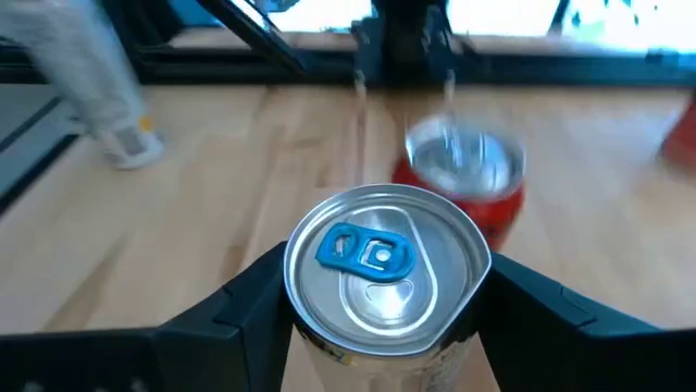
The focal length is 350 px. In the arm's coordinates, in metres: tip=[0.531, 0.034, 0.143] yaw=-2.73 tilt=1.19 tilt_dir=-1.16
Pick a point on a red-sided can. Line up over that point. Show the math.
Red-sided can: at (462, 162)
Spot straight below the gripper: (388, 257)
Offset right in the picture: about 0.038 m
Offset up in the picture: about 0.061 m
Picture right, in the arm's axes = (cos(yaw), sin(yaw)) = (cos(-2.73), sin(-2.73)) = (-0.916, -0.400)
Picture up, in the arm's axes = (-sin(yaw), cos(yaw)) = (0.400, -0.916)
Move = offset right * picture right + offset up * picture up = 0.038 * (-0.916, -0.400) + 0.061 * (0.400, -0.916) = (-0.010, -0.071) m
New position = tip + move = (0.531, 0.034) + (-0.010, -0.071) = (0.521, -0.037) m
Length of the move = sqrt((-0.010)^2 + (-0.071)^2) = 0.072 m
Lined up already (within 0.02 m)? 0.072 >= 0.02, so no
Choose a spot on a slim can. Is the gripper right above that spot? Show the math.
Slim can: at (387, 260)
Spot straight below the gripper: (388, 257)
Offset right in the picture: about -0.002 m
Offset up in the picture: about -0.012 m
Picture right, in the arm's axes = (cos(yaw), sin(yaw)) = (cos(-2.73), sin(-2.73)) = (-0.916, -0.400)
Picture up, in the arm's axes = (-sin(yaw), cos(yaw)) = (0.400, -0.916)
Move = offset right * picture right + offset up * picture up = -0.002 * (-0.916, -0.400) + (-0.012) * (0.400, -0.916) = (-0.003, 0.012) m
New position = tip + move = (0.531, 0.034) + (-0.003, 0.012) = (0.528, 0.046) m
Length of the move = sqrt((-0.003)^2 + 0.012^2) = 0.012 m
Lined up (within 0.02 m)? 0.012 < 0.02, so yes
